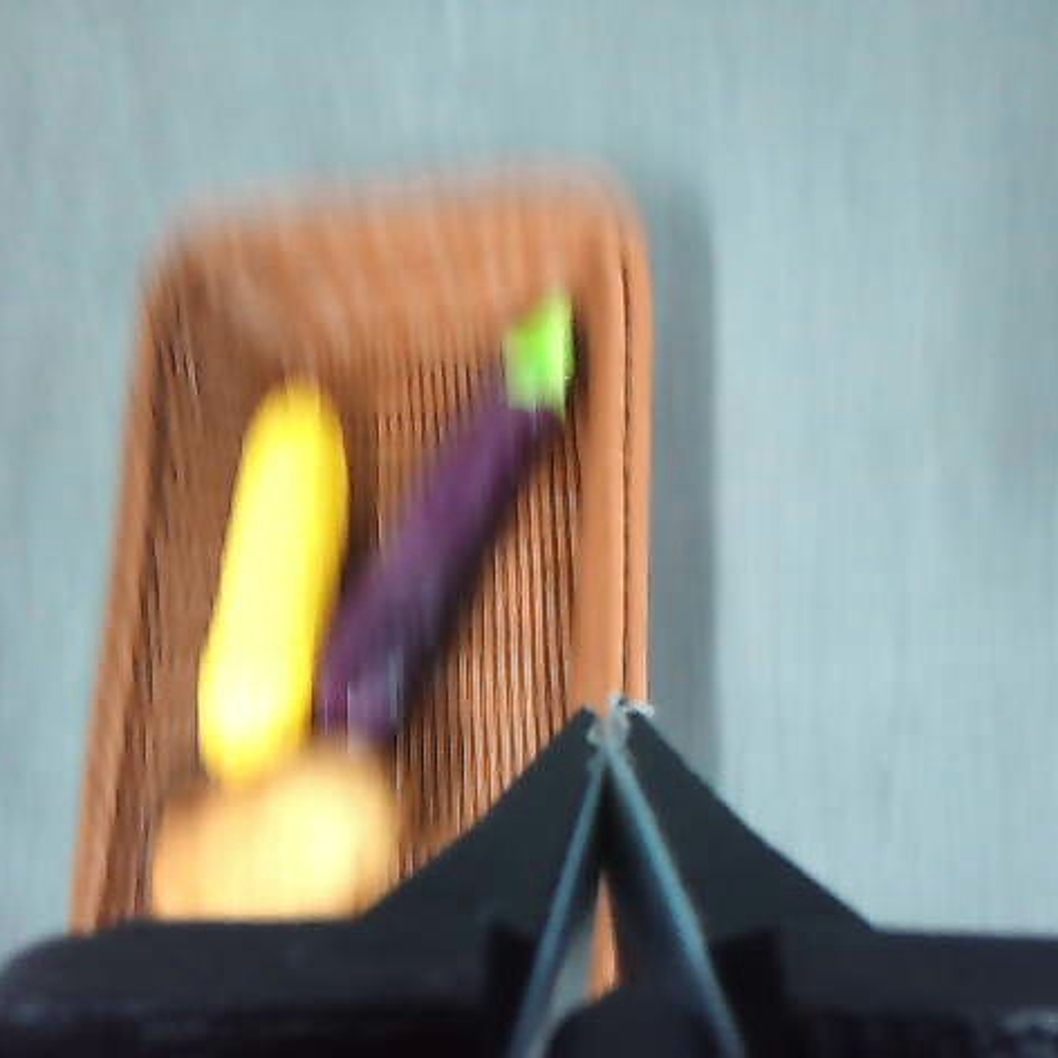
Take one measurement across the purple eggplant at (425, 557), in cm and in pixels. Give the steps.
Physical size ≈ 17.8 cm
Edge pixels: (331, 732), (566, 298)
Apparent size = √((566 - 331)² + (732 - 298)²) = 494 px
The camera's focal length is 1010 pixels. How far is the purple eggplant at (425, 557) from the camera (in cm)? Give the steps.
Distance = focal length · physical size / apparent size = 1010 · 17.8 / 494 = 36.4 cm
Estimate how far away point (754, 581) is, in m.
0.39
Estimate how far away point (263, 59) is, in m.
0.47
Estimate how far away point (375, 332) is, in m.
0.42
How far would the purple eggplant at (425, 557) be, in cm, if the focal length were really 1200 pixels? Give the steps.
Distance = focal length · physical size / apparent size = 1200 · 17.8 / 494 = 43.2 cm
